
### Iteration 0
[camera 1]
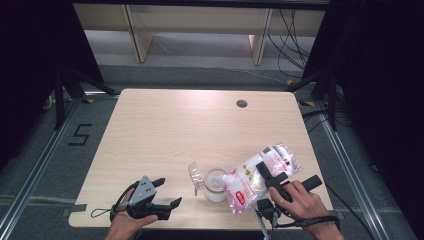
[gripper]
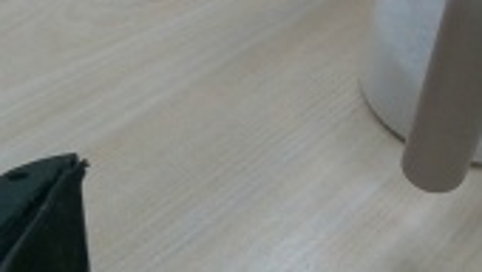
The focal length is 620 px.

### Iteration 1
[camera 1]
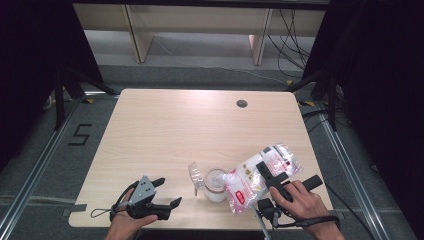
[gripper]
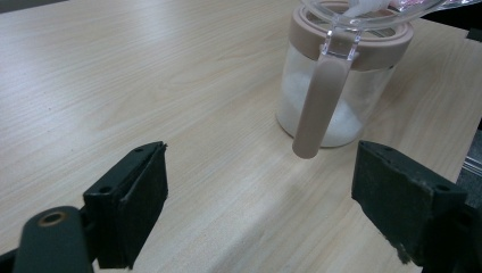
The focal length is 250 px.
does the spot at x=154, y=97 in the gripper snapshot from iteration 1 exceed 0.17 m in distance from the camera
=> Yep.
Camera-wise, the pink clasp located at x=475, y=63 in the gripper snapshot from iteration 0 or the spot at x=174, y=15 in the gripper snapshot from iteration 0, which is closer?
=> The pink clasp located at x=475, y=63 in the gripper snapshot from iteration 0.
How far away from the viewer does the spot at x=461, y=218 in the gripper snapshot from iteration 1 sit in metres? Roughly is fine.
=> 0.06 m.
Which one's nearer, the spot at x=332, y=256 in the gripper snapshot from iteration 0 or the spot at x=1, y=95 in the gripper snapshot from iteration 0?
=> The spot at x=332, y=256 in the gripper snapshot from iteration 0.
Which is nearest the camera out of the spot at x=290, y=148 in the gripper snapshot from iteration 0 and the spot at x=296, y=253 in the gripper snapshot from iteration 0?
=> The spot at x=296, y=253 in the gripper snapshot from iteration 0.
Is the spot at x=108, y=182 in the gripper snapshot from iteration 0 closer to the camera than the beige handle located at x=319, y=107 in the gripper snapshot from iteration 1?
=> Nope.
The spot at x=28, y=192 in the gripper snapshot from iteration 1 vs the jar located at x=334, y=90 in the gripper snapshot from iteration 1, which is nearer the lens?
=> The jar located at x=334, y=90 in the gripper snapshot from iteration 1.
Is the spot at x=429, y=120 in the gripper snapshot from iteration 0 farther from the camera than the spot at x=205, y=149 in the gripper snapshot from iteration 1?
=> Nope.
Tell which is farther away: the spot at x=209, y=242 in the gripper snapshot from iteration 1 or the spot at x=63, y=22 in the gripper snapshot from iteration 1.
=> The spot at x=63, y=22 in the gripper snapshot from iteration 1.
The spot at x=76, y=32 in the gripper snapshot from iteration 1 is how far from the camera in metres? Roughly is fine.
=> 0.34 m.
